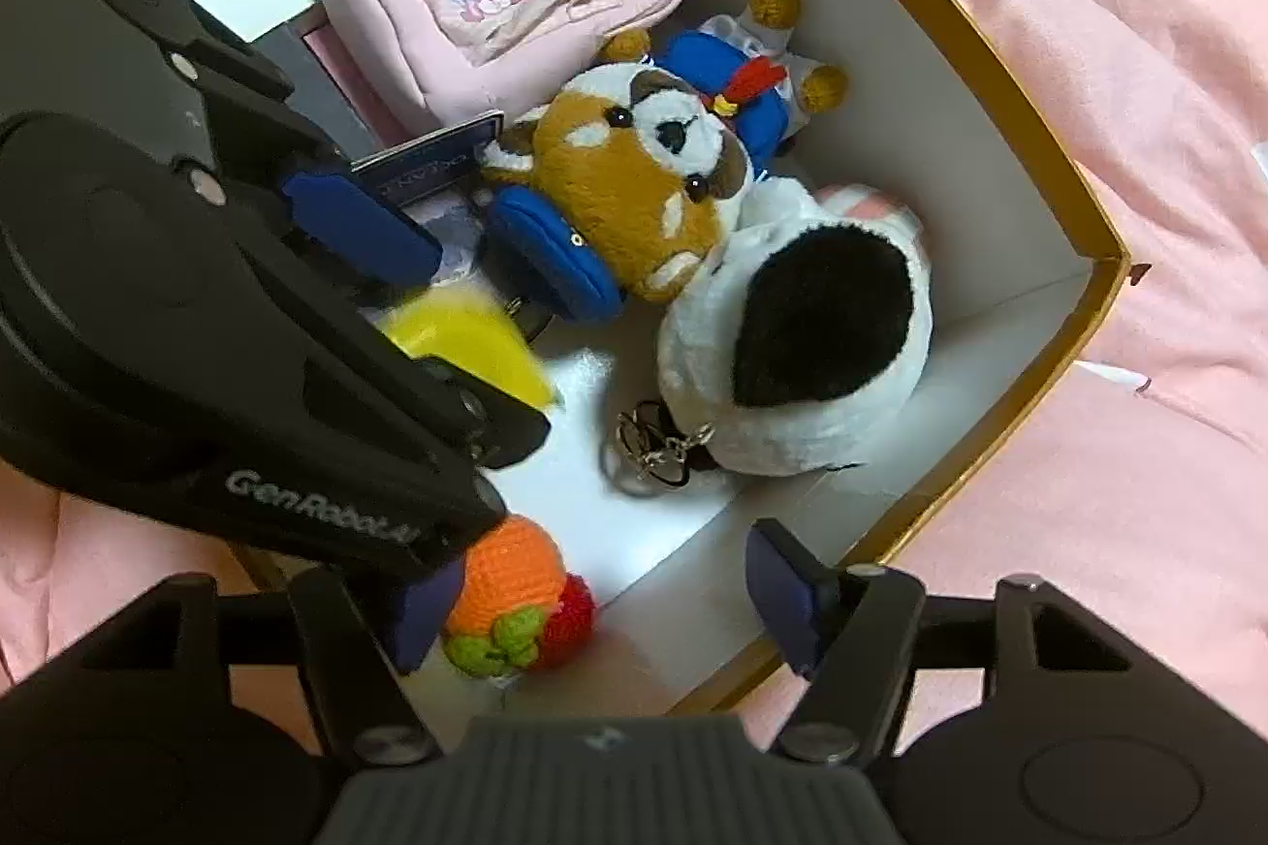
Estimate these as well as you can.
Trimming the picture strip by strip from its top, does the orange crocheted fruit at (x=515, y=568) survive longer than the pink pouch?
yes
Which side of the orange crocheted fruit at (x=515, y=568), left or right in the camera view, faces away from the white plush?
left
Would a gripper moving from the white plush to the pink pouch need to go rightward in the frame?
no
